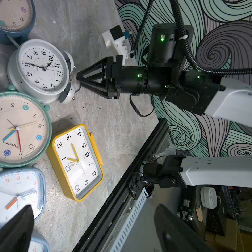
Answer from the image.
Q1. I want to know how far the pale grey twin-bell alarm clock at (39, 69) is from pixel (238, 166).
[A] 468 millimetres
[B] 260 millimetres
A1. [A] 468 millimetres

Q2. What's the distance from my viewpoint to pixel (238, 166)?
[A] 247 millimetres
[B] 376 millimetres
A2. [B] 376 millimetres

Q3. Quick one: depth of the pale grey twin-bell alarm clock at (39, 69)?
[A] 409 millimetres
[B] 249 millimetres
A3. [B] 249 millimetres

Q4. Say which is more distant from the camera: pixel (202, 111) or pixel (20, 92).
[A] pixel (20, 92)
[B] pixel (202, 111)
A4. [B] pixel (202, 111)

